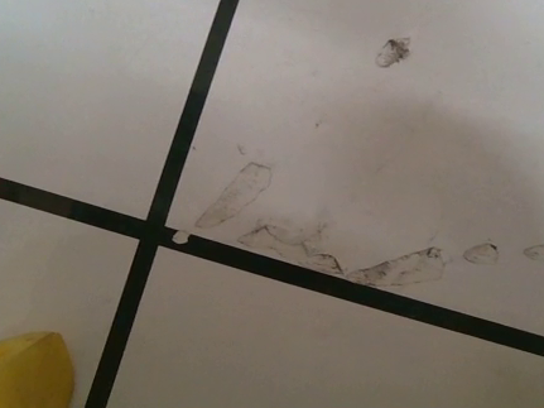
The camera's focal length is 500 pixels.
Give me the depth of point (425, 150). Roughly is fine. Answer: approximately 0.10m
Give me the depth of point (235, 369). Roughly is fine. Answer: approximately 0.10m
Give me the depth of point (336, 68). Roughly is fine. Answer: approximately 0.10m
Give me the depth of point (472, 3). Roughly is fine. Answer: approximately 0.11m
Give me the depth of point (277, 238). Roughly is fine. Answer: approximately 0.10m
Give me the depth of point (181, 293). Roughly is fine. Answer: approximately 0.10m
